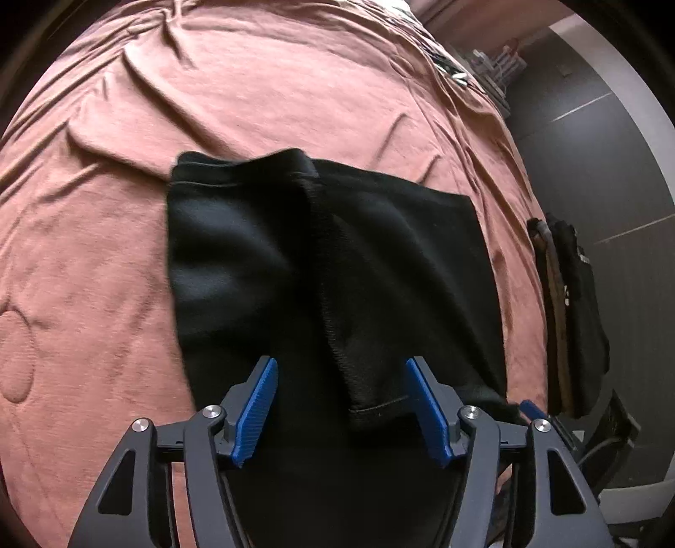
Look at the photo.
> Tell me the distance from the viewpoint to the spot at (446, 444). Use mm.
64
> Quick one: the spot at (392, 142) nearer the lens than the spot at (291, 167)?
no
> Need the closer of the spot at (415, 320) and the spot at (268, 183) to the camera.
spot at (268, 183)
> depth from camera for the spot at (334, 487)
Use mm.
114
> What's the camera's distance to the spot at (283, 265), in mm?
124
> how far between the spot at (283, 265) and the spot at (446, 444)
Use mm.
104
